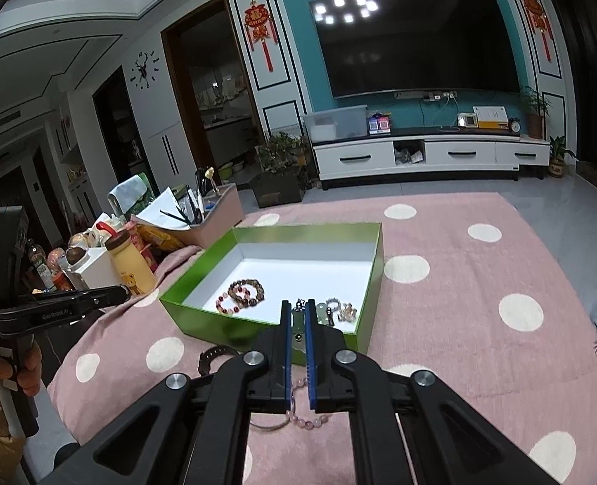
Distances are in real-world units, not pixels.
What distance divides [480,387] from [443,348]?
0.067 m

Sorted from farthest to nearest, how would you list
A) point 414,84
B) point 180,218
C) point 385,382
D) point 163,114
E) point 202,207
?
point 163,114, point 414,84, point 202,207, point 180,218, point 385,382

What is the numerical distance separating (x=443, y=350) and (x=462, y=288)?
10.9cm

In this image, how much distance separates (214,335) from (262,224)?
0.368 meters

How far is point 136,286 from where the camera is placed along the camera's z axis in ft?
1.481

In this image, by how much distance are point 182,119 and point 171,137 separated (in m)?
0.285

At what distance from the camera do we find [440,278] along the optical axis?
323 millimetres

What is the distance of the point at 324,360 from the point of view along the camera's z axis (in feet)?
0.252

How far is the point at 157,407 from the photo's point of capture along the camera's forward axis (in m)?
0.049

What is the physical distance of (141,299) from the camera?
452 mm

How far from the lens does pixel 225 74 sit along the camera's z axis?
11.127 feet

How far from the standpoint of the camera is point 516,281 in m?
0.264

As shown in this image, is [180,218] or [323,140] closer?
[180,218]

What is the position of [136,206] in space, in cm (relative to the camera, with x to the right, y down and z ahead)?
(-49.2, -11.1, 65.8)

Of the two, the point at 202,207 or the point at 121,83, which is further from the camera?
the point at 121,83

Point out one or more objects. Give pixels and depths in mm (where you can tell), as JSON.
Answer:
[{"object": "necklace", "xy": [298, 324]}, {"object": "dark watch", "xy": [214, 355], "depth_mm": 294}]

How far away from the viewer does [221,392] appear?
5.7 cm

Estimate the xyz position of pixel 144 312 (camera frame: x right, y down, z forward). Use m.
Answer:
(-0.296, 0.134, 0.412)
